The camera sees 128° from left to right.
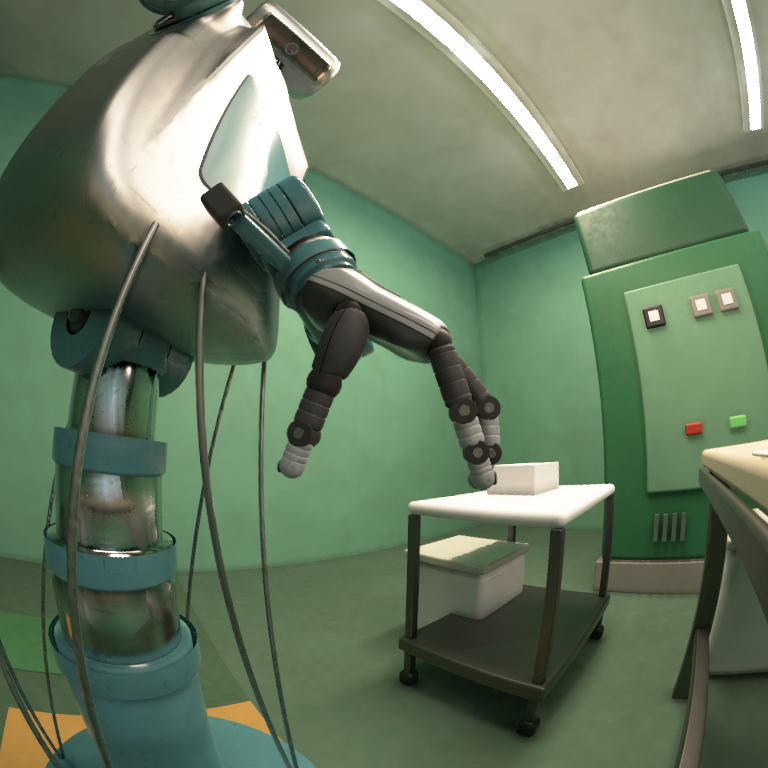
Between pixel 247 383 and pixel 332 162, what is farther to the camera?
pixel 332 162

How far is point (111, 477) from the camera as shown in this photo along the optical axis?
8.58 inches

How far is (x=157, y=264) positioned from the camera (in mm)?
182

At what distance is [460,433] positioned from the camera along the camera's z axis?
7.63 inches

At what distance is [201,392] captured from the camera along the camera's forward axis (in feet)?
0.716

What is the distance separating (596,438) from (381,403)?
2.173m

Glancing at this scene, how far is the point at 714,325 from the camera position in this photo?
1139 millimetres

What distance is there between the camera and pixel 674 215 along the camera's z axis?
1.347 m

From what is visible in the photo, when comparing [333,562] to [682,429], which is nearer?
[682,429]

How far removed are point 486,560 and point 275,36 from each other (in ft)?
4.885

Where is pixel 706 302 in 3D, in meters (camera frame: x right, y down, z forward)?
(1.637, -0.414, 1.162)

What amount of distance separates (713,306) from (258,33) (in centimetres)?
203.8

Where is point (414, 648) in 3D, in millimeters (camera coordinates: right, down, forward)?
(92, 799, 821)

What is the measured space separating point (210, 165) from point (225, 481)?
2093 millimetres

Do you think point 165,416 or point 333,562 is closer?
point 165,416

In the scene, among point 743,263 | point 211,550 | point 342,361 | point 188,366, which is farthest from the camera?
point 211,550

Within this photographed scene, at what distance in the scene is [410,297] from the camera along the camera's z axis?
3.440m

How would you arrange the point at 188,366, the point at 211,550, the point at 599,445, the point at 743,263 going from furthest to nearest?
the point at 599,445 → the point at 211,550 → the point at 743,263 → the point at 188,366

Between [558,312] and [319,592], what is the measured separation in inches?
139.06

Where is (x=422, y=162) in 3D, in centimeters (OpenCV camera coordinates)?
(35.9, -206.4, 273.2)

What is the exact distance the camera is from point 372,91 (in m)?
1.964

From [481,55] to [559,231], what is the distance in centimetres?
249.9

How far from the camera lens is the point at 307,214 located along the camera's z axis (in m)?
0.246
